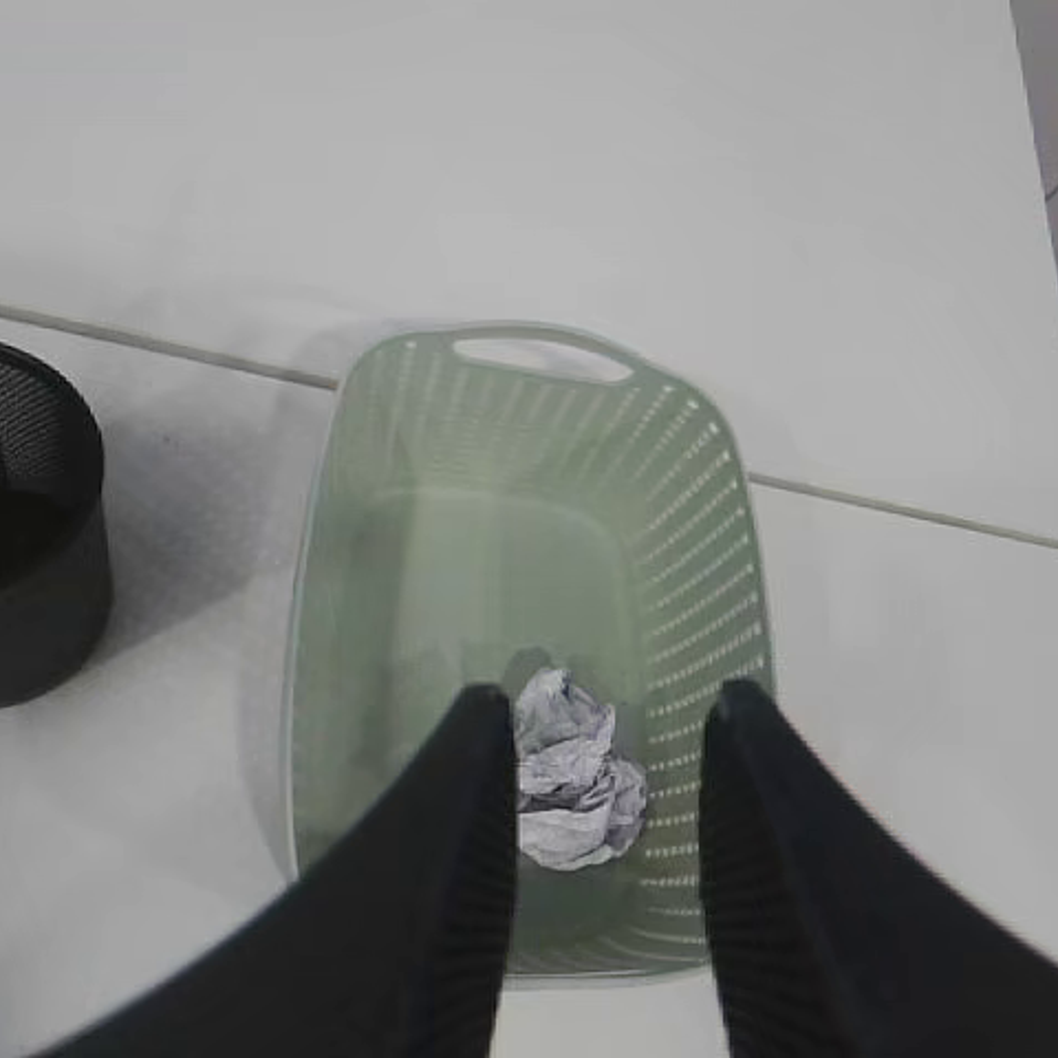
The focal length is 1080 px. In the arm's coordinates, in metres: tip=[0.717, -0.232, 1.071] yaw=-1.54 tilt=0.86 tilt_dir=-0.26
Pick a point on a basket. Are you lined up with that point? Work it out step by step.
Basket: pixel (347, 549)
Going straight down, the gripper lands at: (316, 863)
Offset right in the picture ≈ 0.001 m
Offset up in the picture ≈ 0.115 m
Picture right, in the arm's axes = (cos(yaw), sin(yaw)) = (cos(-1.54), sin(-1.54)) = (0.031, -1.000)
Picture up, in the arm's axes = (-sin(yaw), cos(yaw)) = (1.000, 0.031)
Move = offset right × picture right + offset up × picture up = 0.001 × (0.031, -1.000) + 0.115 × (1.000, 0.031) = (0.115, 0.003) m
Goal = tip + move = (0.717, -0.232) + (0.115, 0.003) = (0.832, -0.229) m
Distance to move = √(0.115² + 0.003²) = 0.115 m
Lined up (within 0.02 m)? 0.115 ≥ 0.02, so no
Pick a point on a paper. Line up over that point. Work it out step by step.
Paper: pixel (578, 774)
Going straight down, the gripper lands at: (316, 863)
Offset right in the picture ≈ 0.076 m
Offset up in the picture ≈ 0.025 m
Picture right, in the arm's axes = (cos(yaw), sin(yaw)) = (cos(-1.54), sin(-1.54)) = (0.031, -1.000)
Picture up, in the arm's axes = (-sin(yaw), cos(yaw)) = (1.000, 0.031)
Move = offset right × picture right + offset up × picture up = 0.076 × (0.031, -1.000) + 0.025 × (1.000, 0.031) = (0.027, -0.075) m
Goal = tip + move = (0.717, -0.232) + (0.027, -0.075) = (0.744, -0.307) m
Distance to move = √(0.027² + (-0.075)²) = 0.080 m
Lined up before moving (within 0.02 m)? 0.080 ≥ 0.02, so no
